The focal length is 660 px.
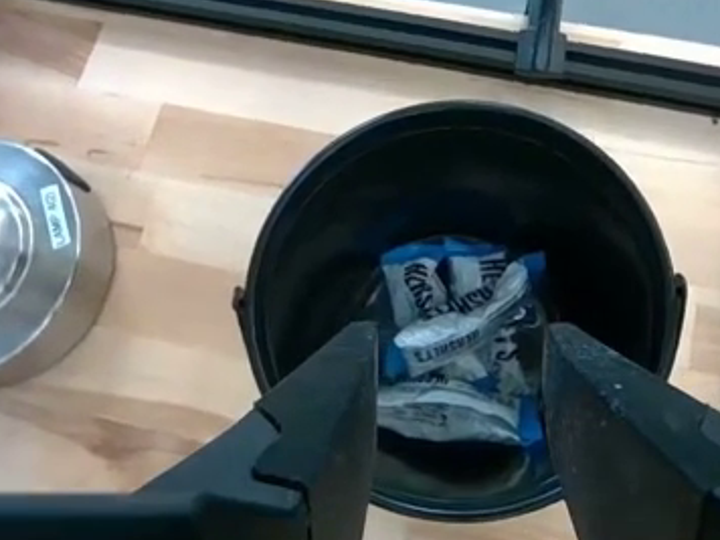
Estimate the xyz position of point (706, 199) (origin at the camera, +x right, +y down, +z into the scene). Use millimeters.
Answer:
(185, -38, 334)

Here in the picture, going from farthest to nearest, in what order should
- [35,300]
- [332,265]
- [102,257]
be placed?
[102,257] → [35,300] → [332,265]

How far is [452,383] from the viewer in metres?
0.300

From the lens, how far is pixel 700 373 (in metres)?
0.314

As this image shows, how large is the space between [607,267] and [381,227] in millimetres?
107

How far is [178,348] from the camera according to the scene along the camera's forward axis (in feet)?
1.150

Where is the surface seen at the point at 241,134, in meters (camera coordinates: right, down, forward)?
(-0.066, -0.077, 0.375)

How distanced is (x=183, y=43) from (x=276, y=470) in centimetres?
37.6

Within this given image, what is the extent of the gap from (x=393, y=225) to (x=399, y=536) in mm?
148

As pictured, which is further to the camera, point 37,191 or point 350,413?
point 37,191

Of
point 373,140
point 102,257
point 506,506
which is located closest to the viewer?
point 506,506

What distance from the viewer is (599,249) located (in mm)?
268

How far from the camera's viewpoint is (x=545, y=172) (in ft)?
0.860

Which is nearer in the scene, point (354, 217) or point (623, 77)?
point (354, 217)

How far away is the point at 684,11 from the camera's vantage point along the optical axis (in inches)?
49.69

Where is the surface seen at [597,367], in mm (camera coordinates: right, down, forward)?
(31, 13, 85)

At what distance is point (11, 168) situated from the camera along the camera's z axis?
0.345m

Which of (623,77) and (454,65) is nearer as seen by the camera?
(623,77)

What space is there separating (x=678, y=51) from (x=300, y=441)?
0.362 meters

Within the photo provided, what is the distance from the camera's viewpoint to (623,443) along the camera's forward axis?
0.237ft

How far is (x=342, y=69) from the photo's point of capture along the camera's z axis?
378 millimetres

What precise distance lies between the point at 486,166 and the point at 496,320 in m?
0.068

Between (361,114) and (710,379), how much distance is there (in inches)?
9.06
